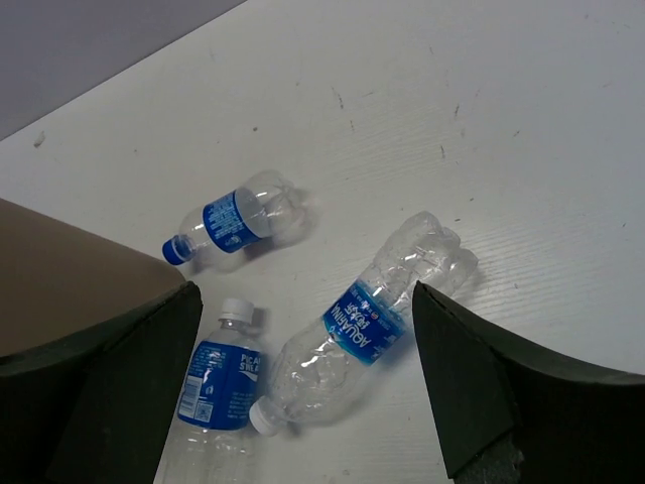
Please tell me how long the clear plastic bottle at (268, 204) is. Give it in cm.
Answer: Approximately 16 cm.
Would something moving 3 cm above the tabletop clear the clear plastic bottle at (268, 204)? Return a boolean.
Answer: False
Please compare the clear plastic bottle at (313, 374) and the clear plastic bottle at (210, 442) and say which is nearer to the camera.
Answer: The clear plastic bottle at (313, 374).
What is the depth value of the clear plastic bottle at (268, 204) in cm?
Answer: Approximately 38 cm.
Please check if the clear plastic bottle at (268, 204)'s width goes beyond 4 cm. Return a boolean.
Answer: True
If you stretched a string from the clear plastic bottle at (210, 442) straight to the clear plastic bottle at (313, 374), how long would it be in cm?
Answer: Approximately 15 cm.
